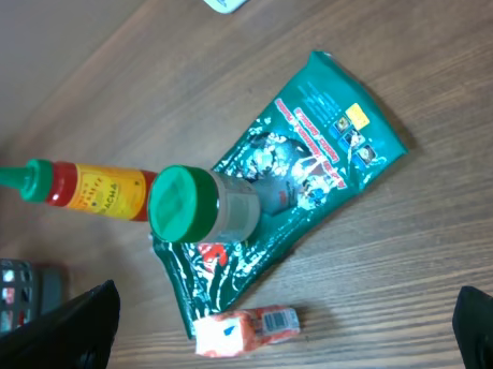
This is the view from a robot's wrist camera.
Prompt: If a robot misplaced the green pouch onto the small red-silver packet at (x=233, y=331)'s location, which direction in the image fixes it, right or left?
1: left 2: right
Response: 2

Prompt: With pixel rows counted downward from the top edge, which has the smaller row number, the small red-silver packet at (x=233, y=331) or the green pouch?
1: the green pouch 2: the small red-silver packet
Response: 1

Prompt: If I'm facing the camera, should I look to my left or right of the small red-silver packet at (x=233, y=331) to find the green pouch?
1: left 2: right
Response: 1

